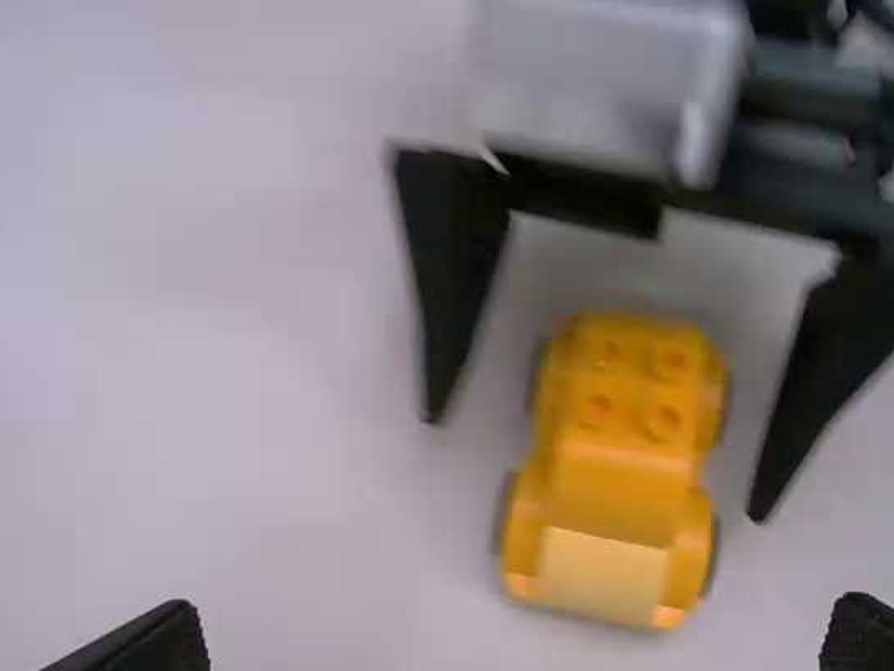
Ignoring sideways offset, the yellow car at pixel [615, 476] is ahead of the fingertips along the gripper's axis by 0.064 m.
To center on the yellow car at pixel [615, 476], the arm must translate right.
